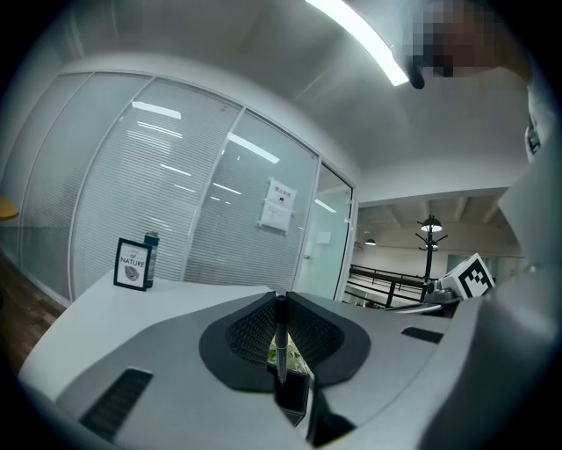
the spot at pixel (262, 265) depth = 4.0 ft
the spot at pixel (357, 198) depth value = 6.9 ft
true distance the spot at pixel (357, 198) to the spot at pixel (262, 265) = 6.4 ft
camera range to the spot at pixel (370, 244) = 17.3 ft
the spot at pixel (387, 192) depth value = 5.6 ft
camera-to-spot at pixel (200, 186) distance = 3.1 ft
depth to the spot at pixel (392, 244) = 14.7 ft
